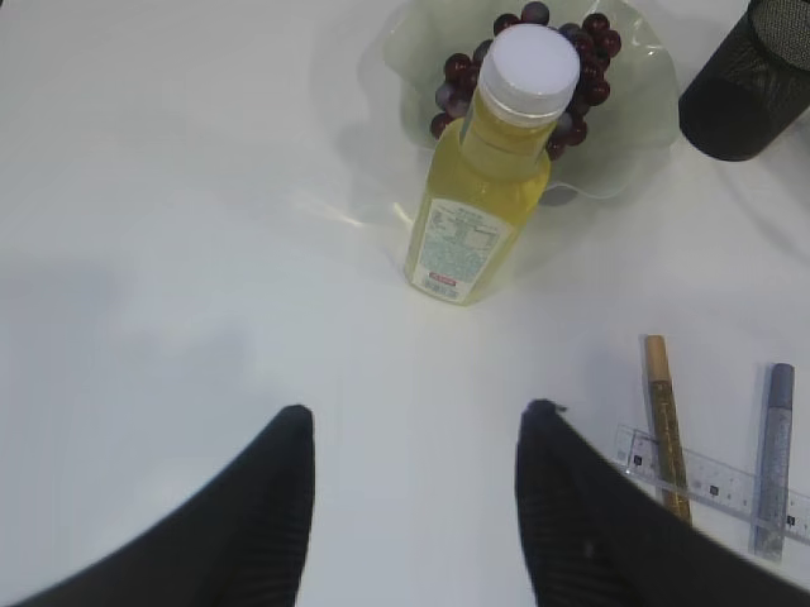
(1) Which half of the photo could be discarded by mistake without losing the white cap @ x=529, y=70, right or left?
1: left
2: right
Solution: 1
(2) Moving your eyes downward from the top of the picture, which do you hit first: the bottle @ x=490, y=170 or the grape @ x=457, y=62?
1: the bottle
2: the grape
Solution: 2
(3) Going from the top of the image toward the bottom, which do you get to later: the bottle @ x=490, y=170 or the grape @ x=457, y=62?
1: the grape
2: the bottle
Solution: 2
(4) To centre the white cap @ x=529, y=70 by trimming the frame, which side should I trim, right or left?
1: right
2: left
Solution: 2
